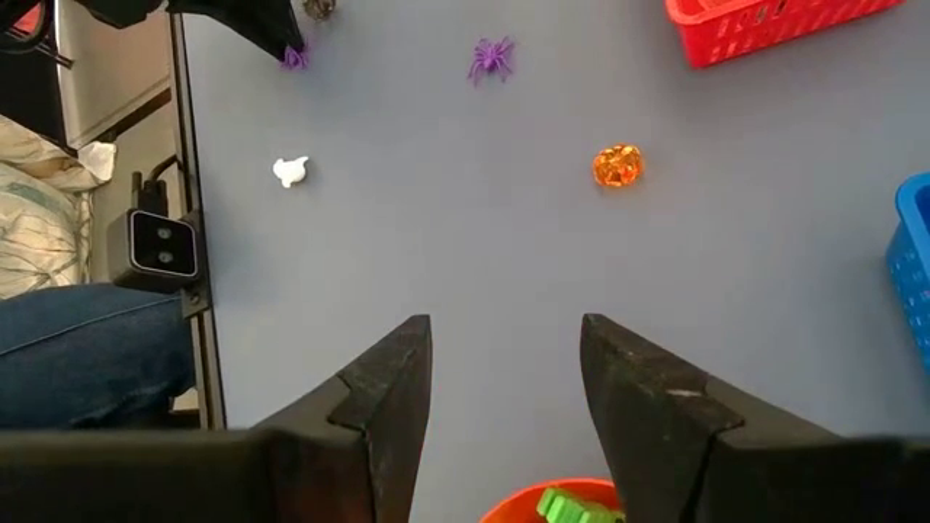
<question>In photo terms, if a rope tied to the red basket @ column 728, row 28 is pulled rightwards, does the red basket @ column 728, row 28 move away from the centre or toward the centre?</question>
<answer>away from the centre</answer>
<question>Which direction of camera yaw, right or left, would take the red basket @ column 728, row 28 farther from the middle of the image?</question>
<answer>left</answer>
